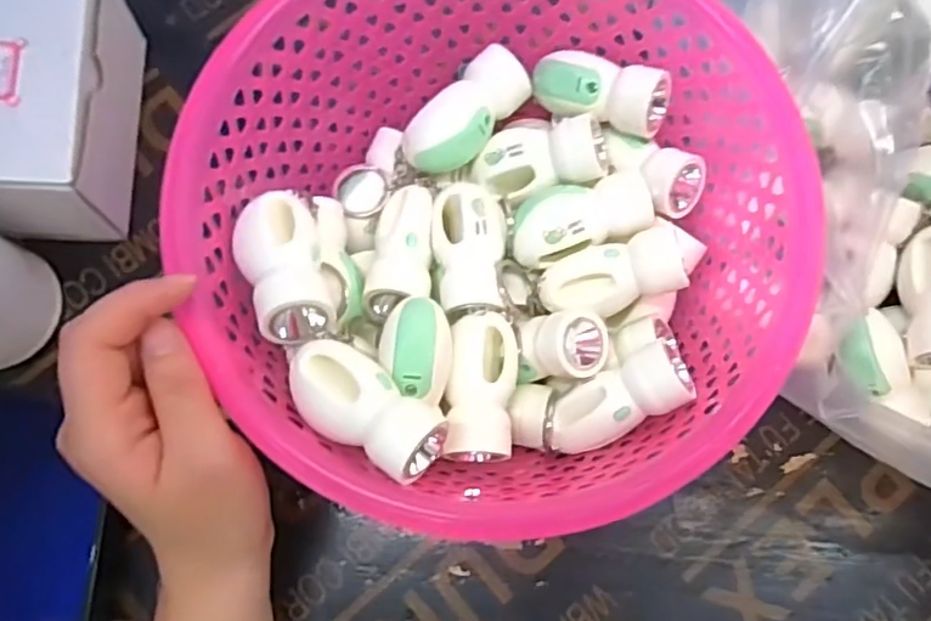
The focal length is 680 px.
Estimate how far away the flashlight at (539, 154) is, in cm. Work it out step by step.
Edge pixels: (470, 175), (604, 139)
Real size ≈ 6.5 cm
Size in the image = sqrt((604 - 470)^2 + (175 - 139)^2) = 139 px
Distance from the camera = focal length * real size / size in the image = 680 * 6.5 / 139 = 31.8 cm
